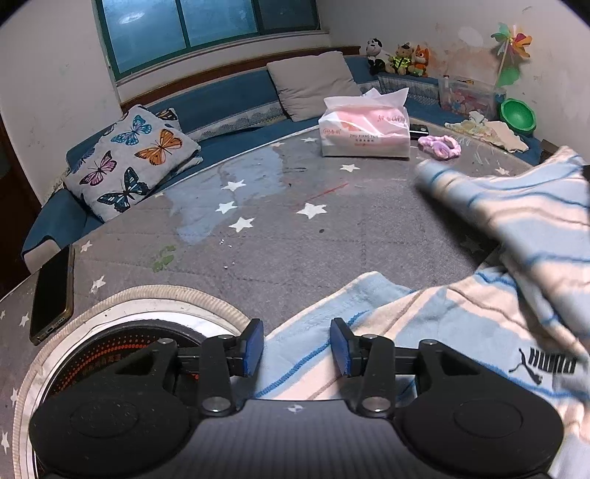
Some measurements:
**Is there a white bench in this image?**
No.

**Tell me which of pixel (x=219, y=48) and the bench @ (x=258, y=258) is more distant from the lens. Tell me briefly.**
Farther: pixel (x=219, y=48)

